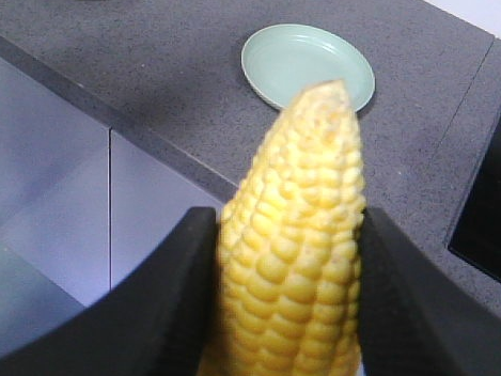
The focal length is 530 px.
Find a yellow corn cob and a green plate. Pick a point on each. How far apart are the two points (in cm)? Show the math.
Yellow corn cob: at (284, 317), depth ≈ 10.7 cm
Green plate: at (284, 57), depth ≈ 78.9 cm
Gap in the image plane ≈ 12.6 cm
Depth gap = 78.9 − 10.7 = 68.2 cm
Distance = √(gap in the image plane² + depth gap²) = √(12.6² + 68.2²) = 69.4 cm
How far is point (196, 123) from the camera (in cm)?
66.9
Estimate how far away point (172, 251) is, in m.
0.093
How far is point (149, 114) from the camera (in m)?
0.662
